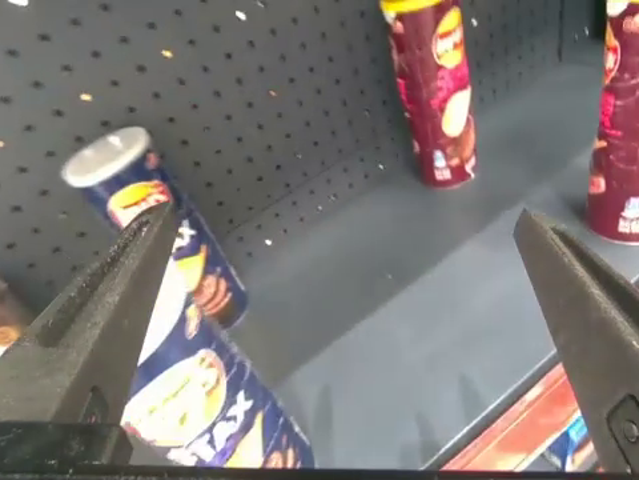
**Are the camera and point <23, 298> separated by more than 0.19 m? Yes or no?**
yes

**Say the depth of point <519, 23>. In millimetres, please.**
Roughly 559 mm.

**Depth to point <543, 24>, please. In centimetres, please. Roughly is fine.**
About 58 cm from the camera.

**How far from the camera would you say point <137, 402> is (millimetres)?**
It's roughly 185 mm from the lens.

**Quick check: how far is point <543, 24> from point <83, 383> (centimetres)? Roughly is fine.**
Somewhere around 69 cm.

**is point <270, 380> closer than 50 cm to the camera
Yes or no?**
yes

